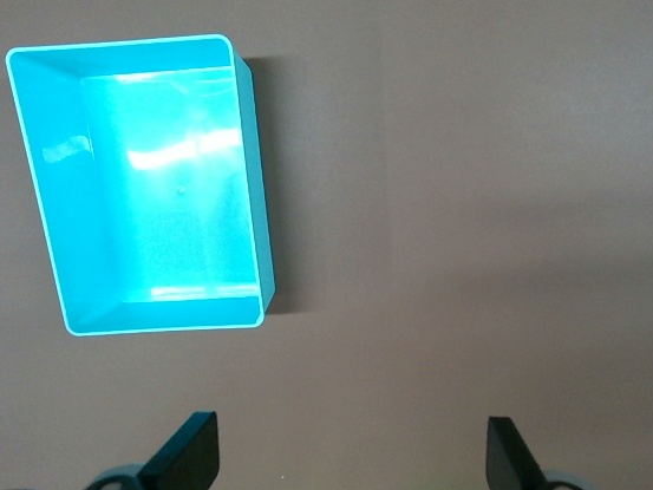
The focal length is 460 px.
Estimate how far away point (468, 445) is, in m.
0.686
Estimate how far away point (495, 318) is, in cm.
64.1
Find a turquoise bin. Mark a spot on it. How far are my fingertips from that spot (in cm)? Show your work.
Where the fingertips would meet: pixel (352, 442), depth ≈ 16.4 cm
Turquoise bin: pixel (254, 194), depth ≈ 54.6 cm
Forward = object depth − fingertip depth = 54.6 − 16.4 = 38.2 cm
Right of the fingertips ≈ -14.2 cm
Down from the fingertips ≈ -15.2 cm
Total distance = √(forward² + right² + down²) = √(38.2² + (-14.2)² + (-15.2)²) = 43.5 cm
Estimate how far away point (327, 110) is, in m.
0.581
